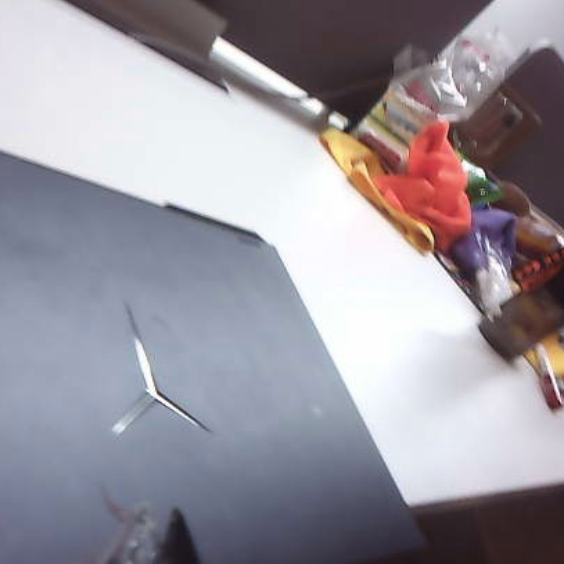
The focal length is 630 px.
**After going 9 centimetres forward, am I still short of the small Y-shaped emblem near (150, 385)?**
yes

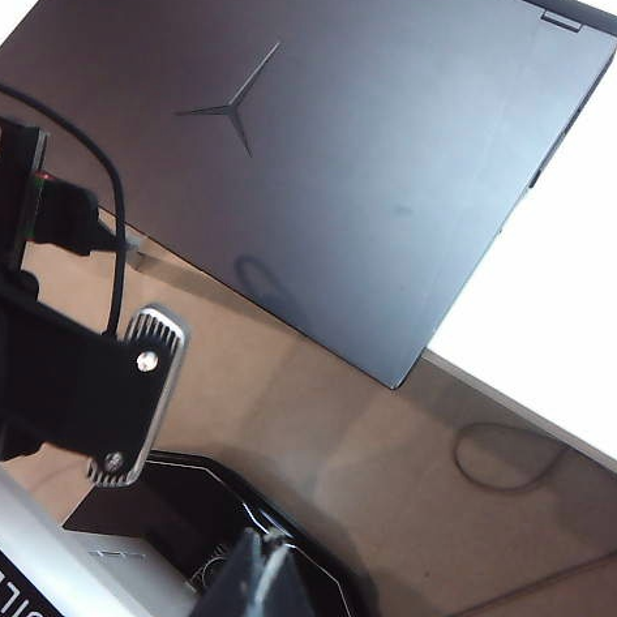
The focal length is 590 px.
**After going 75 centimetres forward, am I still short of the Y-shaped emblem near (231, 107)?**
no

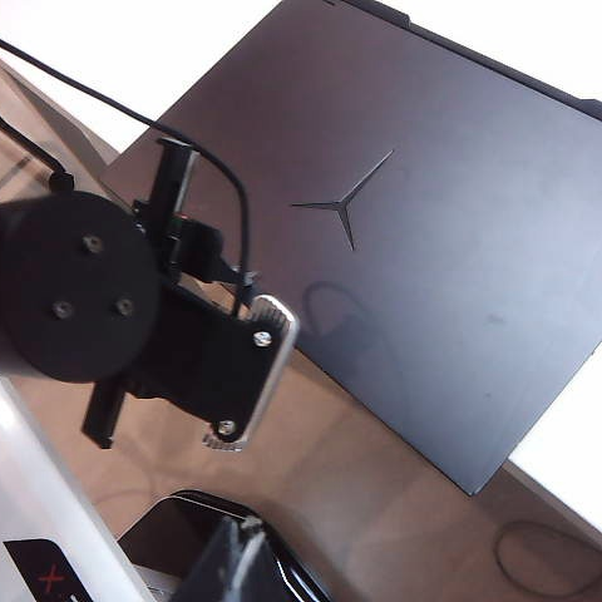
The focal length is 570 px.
**After going 48 centimetres forward, am I still short of the small angular Y-shaped emblem near (344, 205)?**
no

